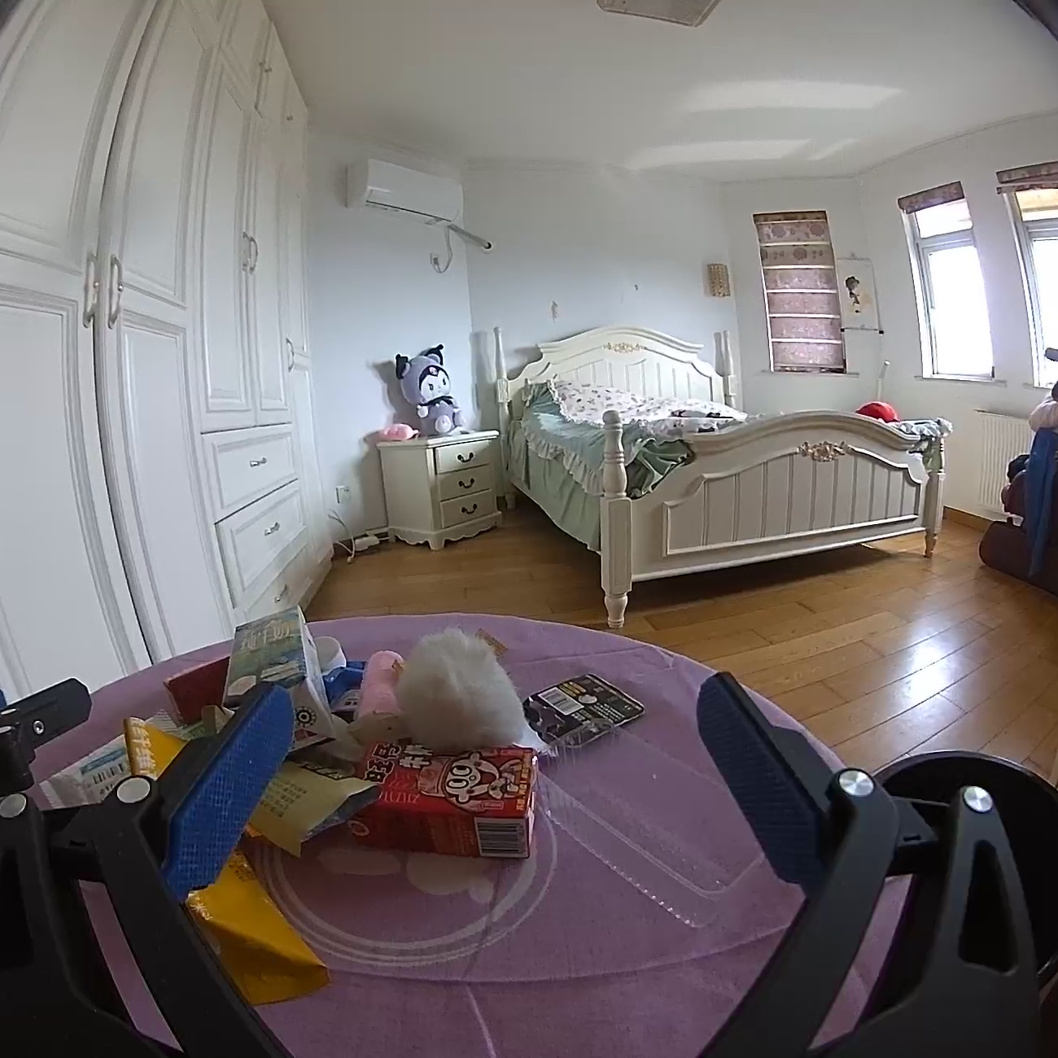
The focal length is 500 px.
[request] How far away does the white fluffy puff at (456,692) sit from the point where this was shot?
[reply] Approx. 22.6 cm
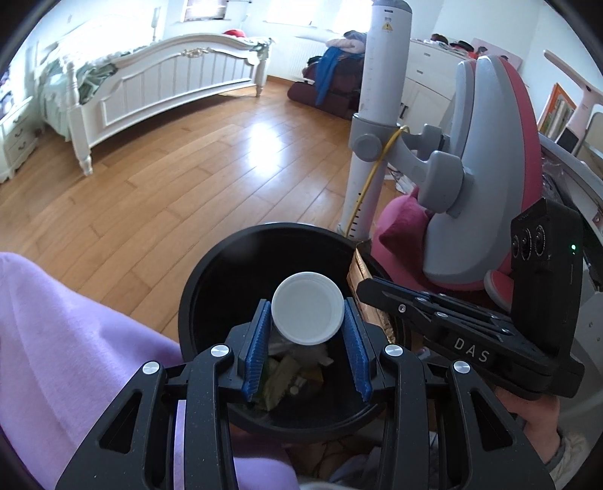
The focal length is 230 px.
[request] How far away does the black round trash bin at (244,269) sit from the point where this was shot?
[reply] Approx. 32.1 cm
